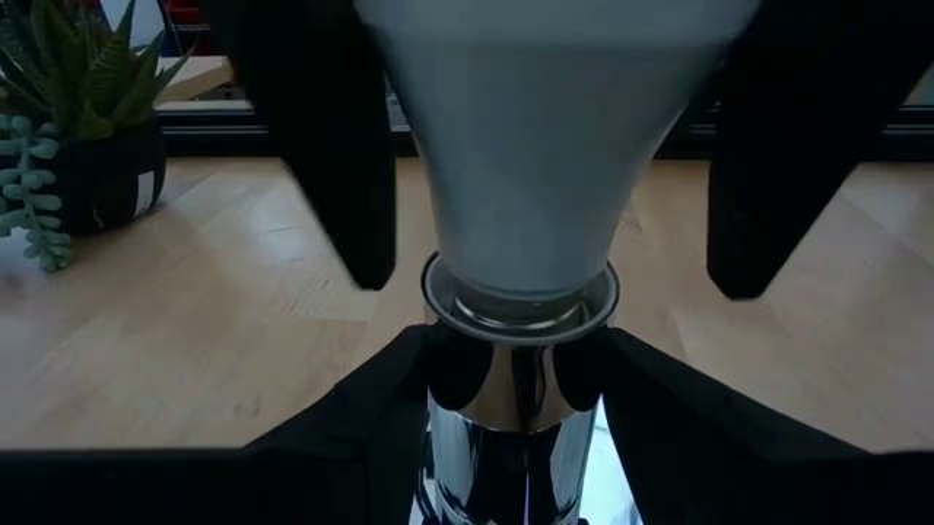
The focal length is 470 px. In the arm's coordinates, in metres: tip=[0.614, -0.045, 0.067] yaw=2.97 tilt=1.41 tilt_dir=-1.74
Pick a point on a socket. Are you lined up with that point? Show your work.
Socket: pixel (510, 387)
Where the gripper would land if lowered vertically: (509, 496)
Error right in the image ≈ -0.002 m
Error up in the image ≈ -0.023 m, ignoring height (the point only appears above the landing spot because of the viewpoint)
Image right, in the arm's axes = (cos(yaw), sin(yaw)) = (cos(2.97), sin(2.97)) = (-0.985, 0.171)
Image up, in the arm's axes = (-sin(yaw), cos(yaw)) = (-0.171, -0.985)
Move = error right · image right + error up · image up = -0.002 · (-0.985, 0.171) + (-0.023) · (-0.171, -0.985) = (0.006, 0.022) m
New position = tip + move = (0.614, -0.045) + (0.006, 0.022) = (0.620, -0.023) m
Distance to move = √(0.006² + 0.022²) = 0.023 m
Lined up (within 0.02 m)? 0.023 ≥ 0.02, so no
